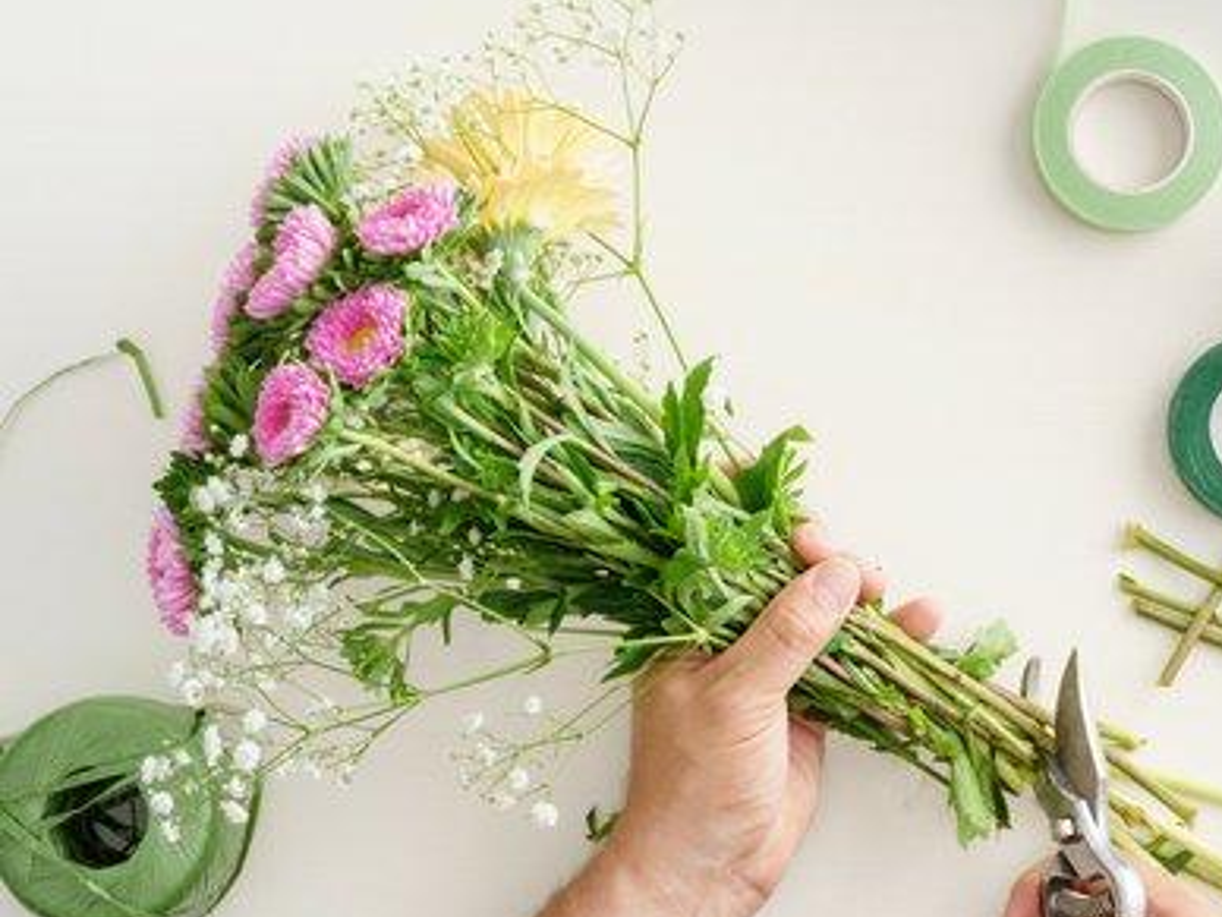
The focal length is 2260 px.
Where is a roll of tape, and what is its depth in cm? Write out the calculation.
Pixel: (1151, 74)
Opposite edges: (1103, 228), (1157, 42)
Size in pixels = √((1157 - 1103)² + (228 - 42)²) = 194 px
Actual size ≈ 7.4 cm
Depth = focal length × actual size / size in pixels = 2260 × 7.4 / 194 = 86.2 cm
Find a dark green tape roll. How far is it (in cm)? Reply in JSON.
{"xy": [1207, 458], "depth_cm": 86.5}
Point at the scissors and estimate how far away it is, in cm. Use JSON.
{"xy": [1069, 912], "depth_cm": 81.5}
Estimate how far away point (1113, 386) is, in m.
0.878
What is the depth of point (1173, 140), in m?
0.877
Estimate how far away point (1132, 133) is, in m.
0.879
